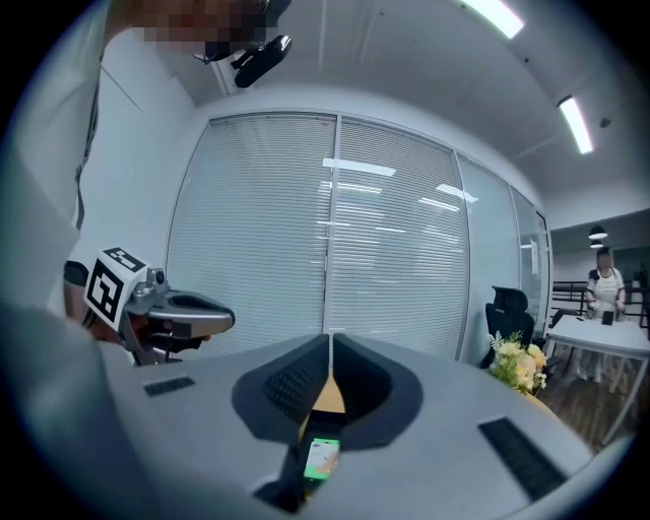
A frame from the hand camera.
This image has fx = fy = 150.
**How far is the spot at (331, 139) from where the picture was taken? Answer in cm.**
92.5

**How far off is the spot at (362, 179) from whoever took this picture? Answer in cm.**
92.2

**Does the spot at (240, 170) lie farther from the camera than the spot at (435, 134)? Yes or no?**
No

